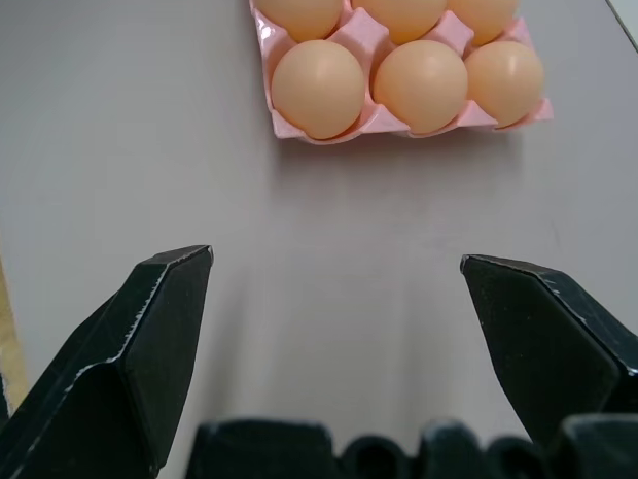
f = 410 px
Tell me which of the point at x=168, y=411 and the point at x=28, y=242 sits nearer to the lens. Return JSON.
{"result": "point at x=168, y=411"}
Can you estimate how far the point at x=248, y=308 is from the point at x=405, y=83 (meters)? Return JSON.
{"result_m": 0.111}
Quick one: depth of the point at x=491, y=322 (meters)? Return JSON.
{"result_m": 0.092}
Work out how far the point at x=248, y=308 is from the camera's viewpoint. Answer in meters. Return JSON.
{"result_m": 0.156}
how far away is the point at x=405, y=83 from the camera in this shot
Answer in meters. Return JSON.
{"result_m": 0.168}
